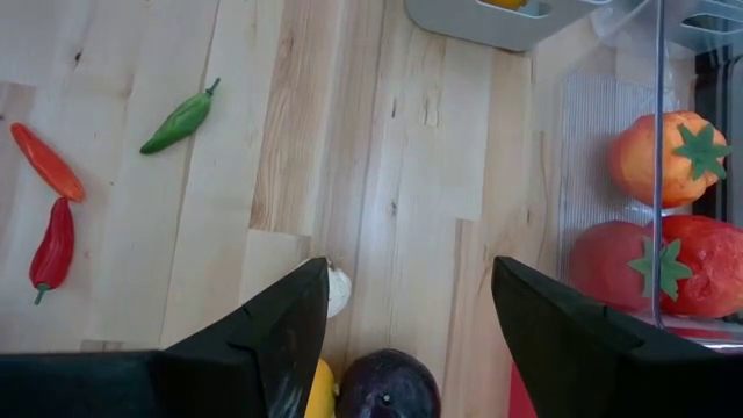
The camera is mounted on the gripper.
Prompt: To slide the green chilli to the horizontal centre of the photo, which way should it move, right or left?
(A) left (B) right
Response: B

Prompt: Counting the green chilli and the yellow fruit at [323, 389], how many lie further left in the image than the yellow fruit at [323, 389]: none or one?
(A) none (B) one
Response: B

Prompt: Which side of the photo, top or bottom, should a crop start from so that the green chilli disappears before the yellow fruit at [323, 389]?
(A) bottom (B) top
Response: B

Prompt: If y increases upward from the bottom of the image, is the y of the yellow fruit at [323, 389] minus the y of the green chilli positive or negative?
(A) negative (B) positive
Response: A

